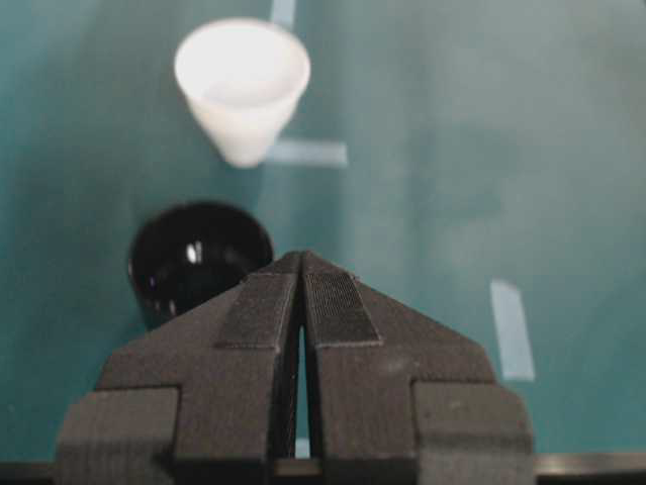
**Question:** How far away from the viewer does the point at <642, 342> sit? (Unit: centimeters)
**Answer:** It's about 38.5 centimeters away.

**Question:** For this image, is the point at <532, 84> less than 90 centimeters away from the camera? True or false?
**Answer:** true

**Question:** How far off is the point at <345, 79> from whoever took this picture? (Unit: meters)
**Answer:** The depth is 0.482 meters.

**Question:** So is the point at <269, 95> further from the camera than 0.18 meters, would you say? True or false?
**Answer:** true

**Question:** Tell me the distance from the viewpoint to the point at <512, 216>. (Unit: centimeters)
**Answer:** Roughly 42.4 centimeters from the viewpoint.

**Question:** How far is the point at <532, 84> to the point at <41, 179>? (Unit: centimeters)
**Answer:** roughly 36.1 centimeters

